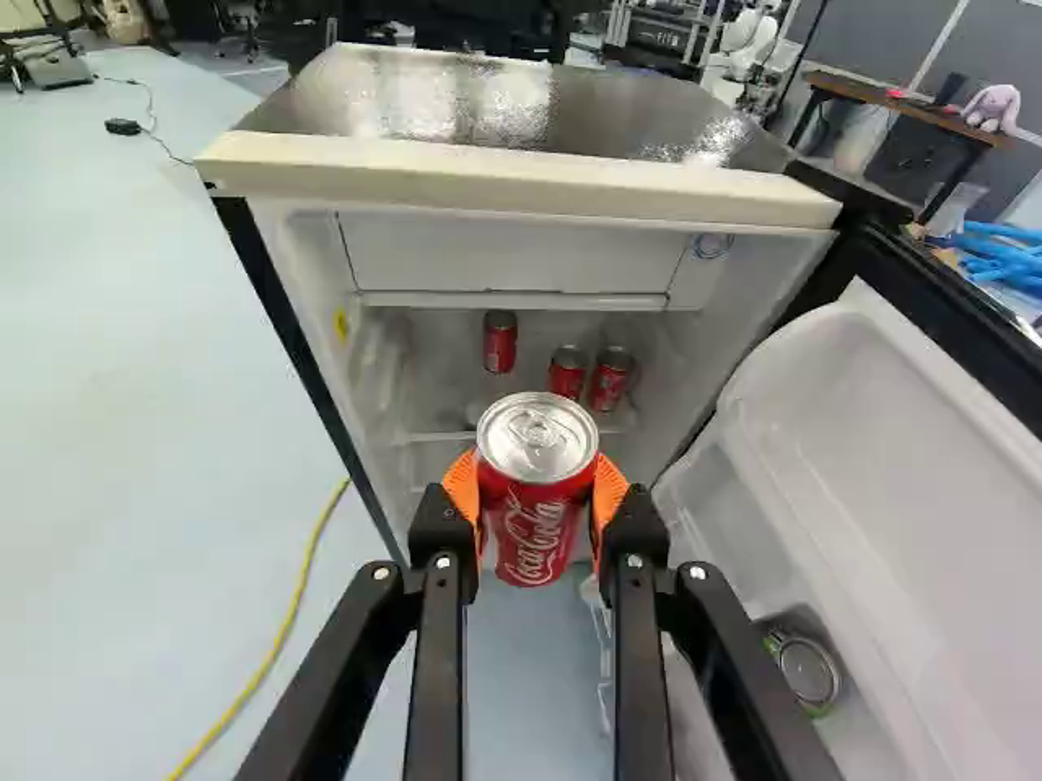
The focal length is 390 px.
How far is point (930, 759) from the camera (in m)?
0.205
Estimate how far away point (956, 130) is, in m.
1.862
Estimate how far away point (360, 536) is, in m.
0.876
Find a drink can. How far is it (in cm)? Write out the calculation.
Pixel: (612, 370)
Endpoints: (602, 411), (619, 346)
Size in the image = sqrt((619 - 602)^2 + (411 - 346)^2) = 67 px
Actual size ≈ 10.7 cm
Depth = focal length * actual size / size in the image = 390 * 10.7 / 67 = 62.3 cm
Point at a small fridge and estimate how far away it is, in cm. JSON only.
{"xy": [826, 418], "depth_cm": 32.1}
